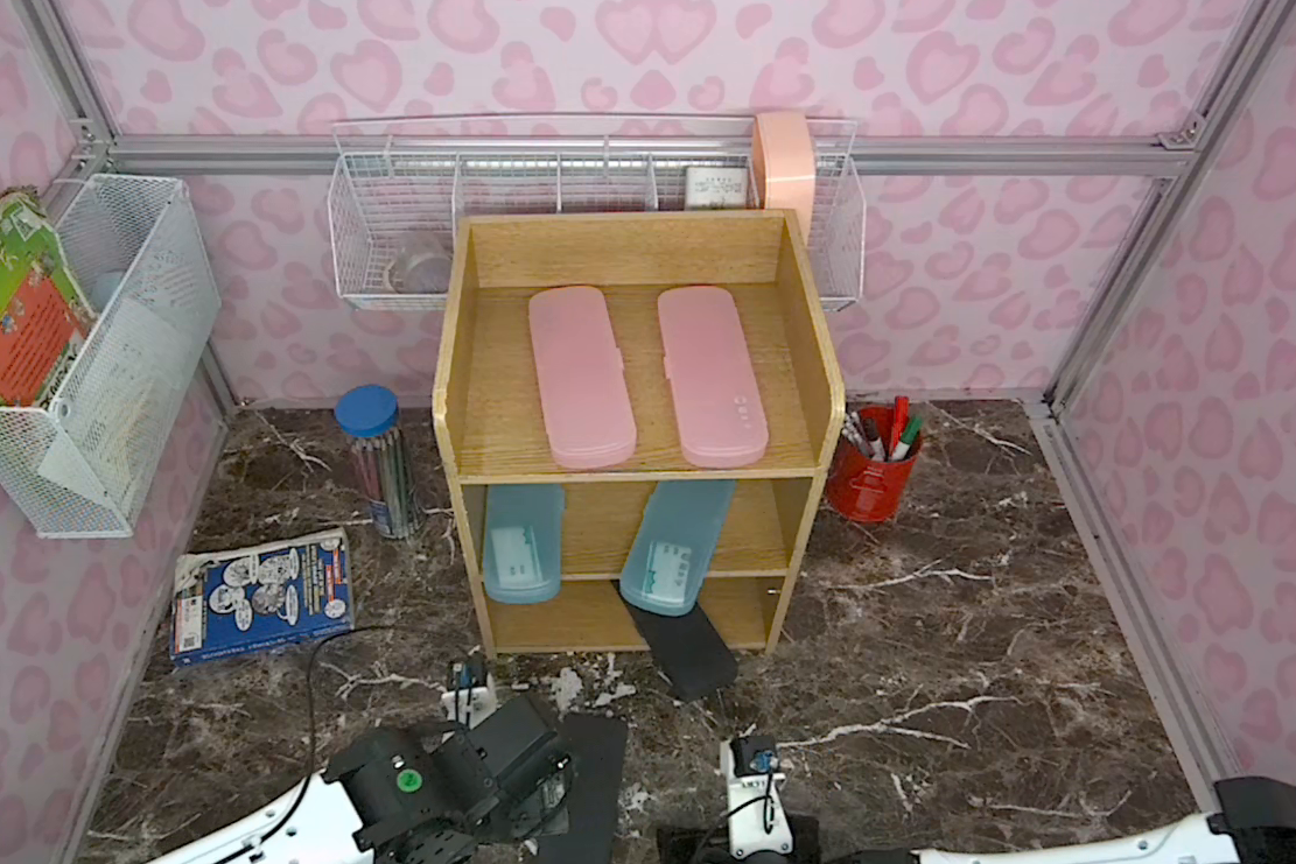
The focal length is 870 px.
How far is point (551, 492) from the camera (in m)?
0.906
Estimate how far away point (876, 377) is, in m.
1.260
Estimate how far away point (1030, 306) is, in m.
1.165
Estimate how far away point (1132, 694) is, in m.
0.949
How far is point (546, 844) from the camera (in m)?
0.835
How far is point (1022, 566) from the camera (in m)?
1.058
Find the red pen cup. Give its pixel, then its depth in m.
(870, 462), 1.033 m
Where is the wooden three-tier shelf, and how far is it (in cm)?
(639, 416), 77.7 cm
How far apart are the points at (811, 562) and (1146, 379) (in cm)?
48.9
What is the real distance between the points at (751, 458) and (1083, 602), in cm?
55.0
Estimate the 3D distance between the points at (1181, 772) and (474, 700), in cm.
73.2
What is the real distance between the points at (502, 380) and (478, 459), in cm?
9.6
